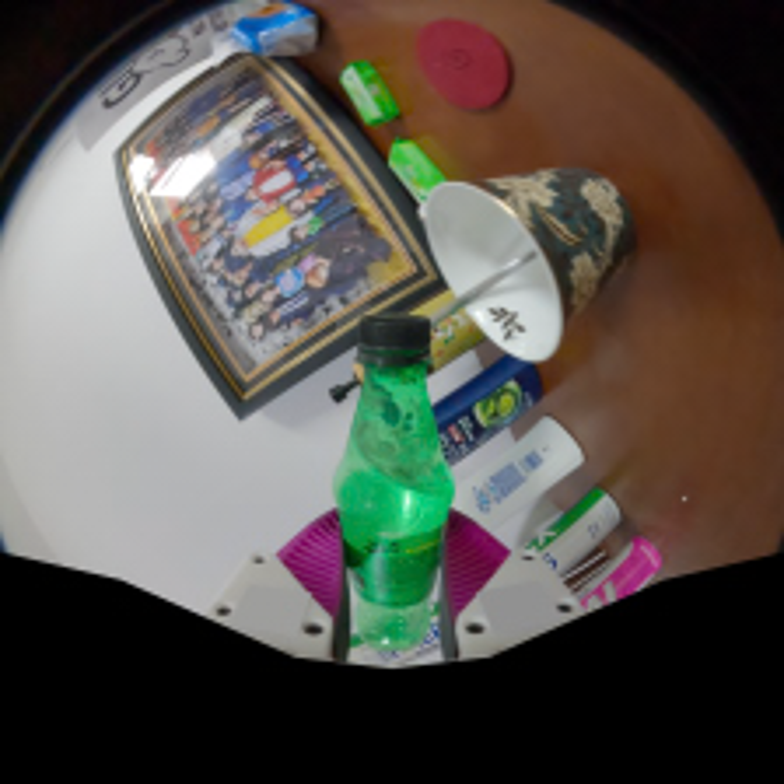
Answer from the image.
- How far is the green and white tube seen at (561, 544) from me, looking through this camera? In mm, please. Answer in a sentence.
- Its depth is about 278 mm.
